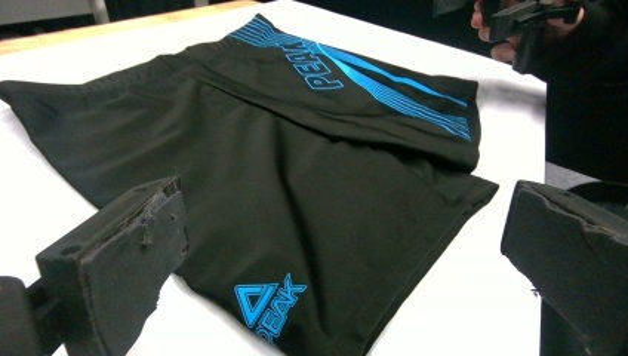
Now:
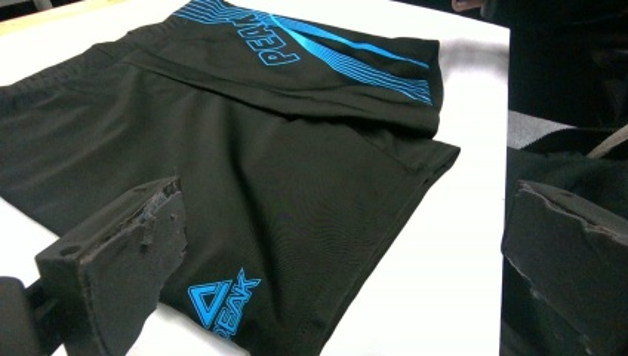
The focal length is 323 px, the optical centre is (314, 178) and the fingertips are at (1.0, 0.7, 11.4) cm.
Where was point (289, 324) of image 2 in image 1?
[330, 333]
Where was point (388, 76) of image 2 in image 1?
[428, 110]
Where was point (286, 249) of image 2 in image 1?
[329, 261]
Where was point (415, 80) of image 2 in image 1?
[454, 117]
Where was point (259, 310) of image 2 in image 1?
[304, 316]
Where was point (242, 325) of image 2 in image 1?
[286, 328]
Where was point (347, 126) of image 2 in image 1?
[388, 153]
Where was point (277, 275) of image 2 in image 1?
[320, 284]
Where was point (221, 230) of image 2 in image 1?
[269, 236]
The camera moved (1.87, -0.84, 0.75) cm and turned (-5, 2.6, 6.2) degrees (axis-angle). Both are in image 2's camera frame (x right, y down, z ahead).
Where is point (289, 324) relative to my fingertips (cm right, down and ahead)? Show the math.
In image 1: (330, 333)
Lens distortion: small
Without the rotation = (330, 333) rotated by (5, -2.6, -6.2) degrees = (330, 298)
Parallax in x = 330 − 289 = 41 px
Pixels from centre = 330 − 314 = 16 px
Depth = (focal length × move right − pixels from centre × move ahead) / parallax = (323 × 1.87 − 16 × 0.75) / 41 = (604.01 − 12) / 41 = 592.01 / 41 = 14.4 cm
Right of the camera = (x − centre x) × depth / focal length = (289 − 314) × 14.4 / 323 = -1.1 cm
Down from the camera = (y − centre y) × depth / focal length = (324 − 178) × 14.4 / 323 = 6.5 cm
Offset = (right, down, depth) − fingertips = (-1.1, 6.5, 14.4) − (1.0, 0.7, 11.4) = (-2.1, 5.8, 3.0) cm
Would closing now pinch that exact spot? no
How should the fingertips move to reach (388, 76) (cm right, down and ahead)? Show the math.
In image 1: (428, 110)
Lens distortion: small
Without the rotation = (428, 110) rotated by (5, -2.6, -6.2) degrees = (405, 70)
Parallax in x = 405 − 388 = 17 px
Pixels from centre = 405 − 314 = 91 px
Depth = (focal length × move right − pixels from centre × move ahead) / parallax = (323 × 1.87 − 91 × 0.75) / 17 = (604.01 − 68.25) / 17 = 535.76 / 17 = 31.5 cm
Right of the camera = (x − centre x) × depth / focal length = (388 − 314) × 31.5 / 323 = 7.2 cm
Down from the camera = (y − centre y) × depth / focal length = (76 − 178) × 31.5 / 323 = -9.9 cm
Offset = (right, down, depth) − fingertips = (7.2, -9.9, 31.5) − (1.0, 0.7, 11.4) = (6.2, -10.6, 20.1) cm
Would closing now pinch that exact spot? no
